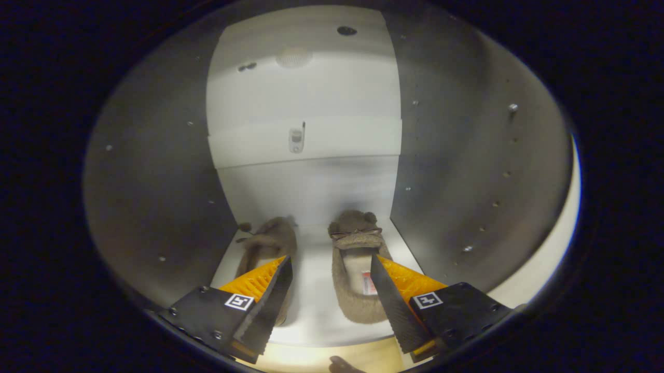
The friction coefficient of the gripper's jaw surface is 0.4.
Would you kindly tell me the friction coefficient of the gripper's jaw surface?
0.4
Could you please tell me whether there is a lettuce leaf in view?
No, there is no lettuce leaf in view.
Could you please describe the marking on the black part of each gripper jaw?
A black-and-white square tag
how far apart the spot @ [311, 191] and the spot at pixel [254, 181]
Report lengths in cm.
11.1
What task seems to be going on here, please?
The gripper seems to be handling or placing a pair of brown shoes.
